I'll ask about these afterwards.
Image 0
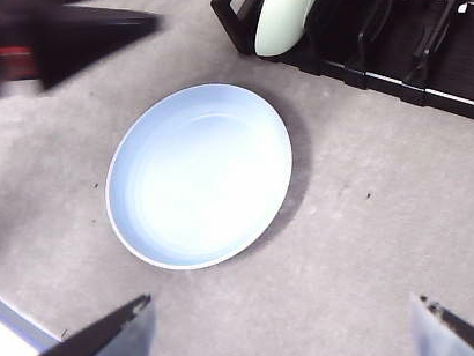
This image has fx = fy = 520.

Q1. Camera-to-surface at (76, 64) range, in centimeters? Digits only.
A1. 37.8

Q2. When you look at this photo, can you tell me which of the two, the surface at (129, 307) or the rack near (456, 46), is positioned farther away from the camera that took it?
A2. rack near (456, 46)

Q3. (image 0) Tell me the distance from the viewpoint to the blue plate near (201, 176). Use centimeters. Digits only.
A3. 54.6

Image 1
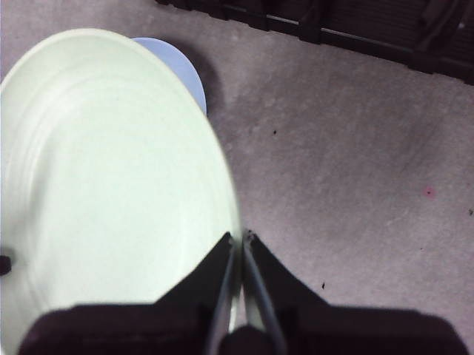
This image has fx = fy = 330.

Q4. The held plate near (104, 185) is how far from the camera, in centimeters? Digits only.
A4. 18.4

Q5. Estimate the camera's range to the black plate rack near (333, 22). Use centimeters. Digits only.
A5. 34.0

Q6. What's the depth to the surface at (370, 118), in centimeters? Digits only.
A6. 33.1

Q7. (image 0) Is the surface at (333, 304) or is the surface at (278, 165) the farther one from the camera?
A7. surface at (278, 165)

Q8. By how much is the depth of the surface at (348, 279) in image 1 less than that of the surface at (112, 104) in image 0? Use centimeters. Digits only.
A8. 30.8

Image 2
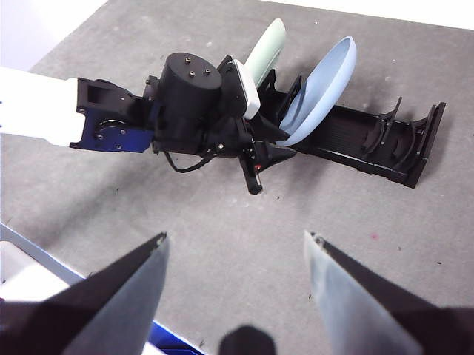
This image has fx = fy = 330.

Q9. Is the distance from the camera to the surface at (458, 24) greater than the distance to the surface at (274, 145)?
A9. yep

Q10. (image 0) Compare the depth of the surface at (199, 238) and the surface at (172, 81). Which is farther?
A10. surface at (172, 81)

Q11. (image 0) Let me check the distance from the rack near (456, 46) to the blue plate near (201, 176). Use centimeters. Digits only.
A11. 28.1

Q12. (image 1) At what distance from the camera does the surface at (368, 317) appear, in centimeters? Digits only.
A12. 5.7

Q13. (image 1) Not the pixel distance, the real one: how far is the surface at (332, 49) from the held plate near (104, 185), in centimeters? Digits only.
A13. 27.3

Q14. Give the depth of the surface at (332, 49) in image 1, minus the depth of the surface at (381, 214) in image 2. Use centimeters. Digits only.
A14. -16.6

